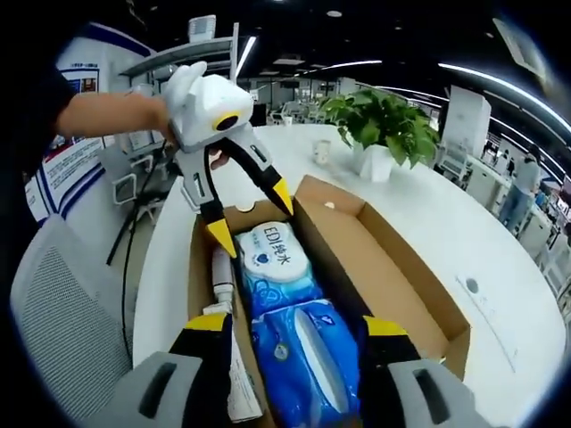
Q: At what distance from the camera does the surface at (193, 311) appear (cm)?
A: The depth is 14.4 cm.
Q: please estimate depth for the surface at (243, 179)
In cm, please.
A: 54.0 cm or so.
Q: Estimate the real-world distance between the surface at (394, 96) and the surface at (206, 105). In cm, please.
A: Best guess: 50.2 cm.
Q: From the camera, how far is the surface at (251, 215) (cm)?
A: About 27.8 cm from the camera.
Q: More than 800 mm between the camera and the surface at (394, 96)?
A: No
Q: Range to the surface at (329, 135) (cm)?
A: About 110.8 cm.
